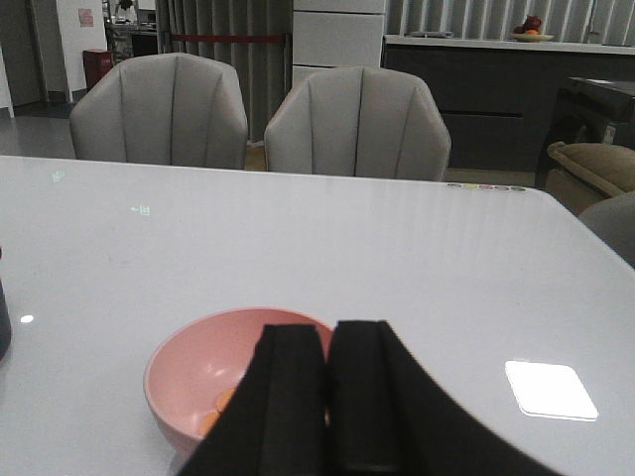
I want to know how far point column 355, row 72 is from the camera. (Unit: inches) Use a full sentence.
Point column 355, row 72 sits 52.6in from the camera.
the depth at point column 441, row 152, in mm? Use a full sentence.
Point column 441, row 152 appears at a camera distance of 1187mm.
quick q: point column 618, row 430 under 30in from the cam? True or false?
True
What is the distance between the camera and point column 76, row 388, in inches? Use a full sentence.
The depth of point column 76, row 388 is 14.8in.
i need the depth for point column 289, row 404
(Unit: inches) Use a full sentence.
Point column 289, row 404 appears at a camera distance of 3.3in.
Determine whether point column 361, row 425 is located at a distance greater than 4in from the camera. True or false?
False
